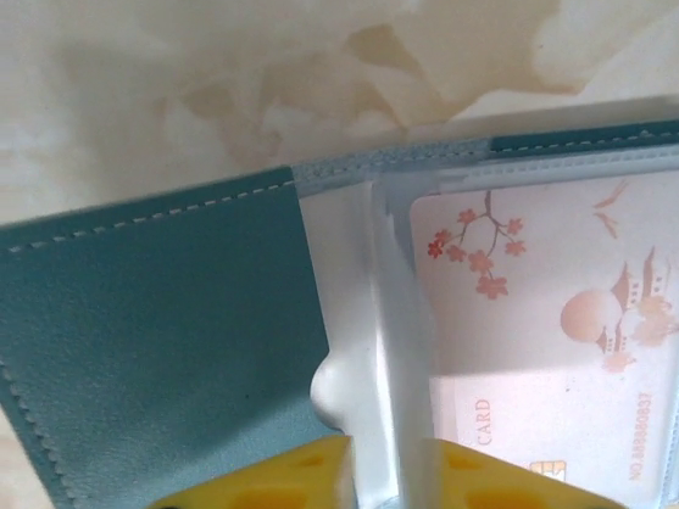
**What's the approach-axis offset to the thin pale sleeve page from the fingertips? Measure in millimeters.**
23mm

**Are you pointing at the thin pale sleeve page closely enough that the miss is under 10mm? Reply YES or NO.**
NO

**Robot, how far are your fingertips from the pale credit card? Measure in millimeters.**
49mm

**Which direction and how far sideways to align the fingertips with the teal card holder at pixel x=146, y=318? Measure in millimeters.**
Left by 39mm

**In the gripper frame, how far must I translate up or down so I'm aligned with the teal card holder? Measure in millimeters.**
Up by 33mm

